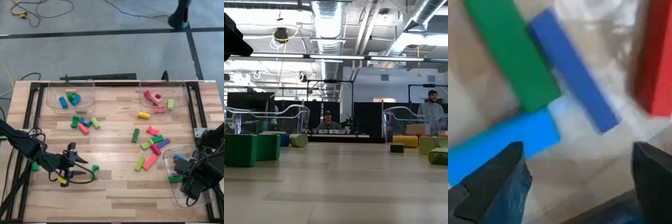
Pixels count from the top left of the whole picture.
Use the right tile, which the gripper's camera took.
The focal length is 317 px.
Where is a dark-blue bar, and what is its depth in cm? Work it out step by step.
Position in the image: (574, 71)
Edges: (538, 16), (609, 129)
Size in the image = √((609 - 538)² + (129 - 16)²) = 133 px
True size ≈ 7.4 cm
Distance = focal length · true size / size in the image = 317 · 7.4 / 133 = 17.6 cm
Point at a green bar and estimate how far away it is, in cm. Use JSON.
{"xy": [511, 44], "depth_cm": 16.7}
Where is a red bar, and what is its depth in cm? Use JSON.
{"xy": [666, 44], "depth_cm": 16.7}
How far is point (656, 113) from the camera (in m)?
0.182
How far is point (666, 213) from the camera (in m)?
0.082
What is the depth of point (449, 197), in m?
0.067
